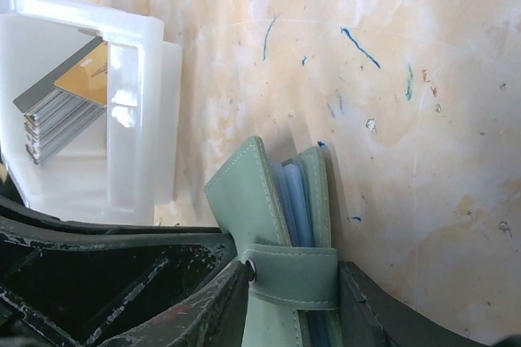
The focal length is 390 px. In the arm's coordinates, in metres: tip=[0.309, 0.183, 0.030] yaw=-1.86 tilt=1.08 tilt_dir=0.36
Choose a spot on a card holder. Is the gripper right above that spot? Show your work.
Card holder: at (292, 306)
Where the gripper would land: (294, 268)
Gap right in the picture ≈ 0.008 m
Gap up in the picture ≈ -0.011 m
Picture right, in the arm's axes = (cos(yaw), sin(yaw)) = (cos(-1.86), sin(-1.86)) = (-0.285, -0.958)
Picture up, in the arm's axes = (-sin(yaw), cos(yaw)) = (0.958, -0.285)
Move = gap right × picture right + gap up × picture up = 0.008 × (-0.285, -0.958) + (-0.011) × (0.958, -0.285) = (-0.013, -0.005) m
Goal = tip + move = (0.309, 0.183) + (-0.013, -0.005) = (0.296, 0.178) m
Length of the move = √((-0.013)² + (-0.005)²) = 0.014 m
Lined up (within 0.02 m)? 0.014 < 0.02, so yes
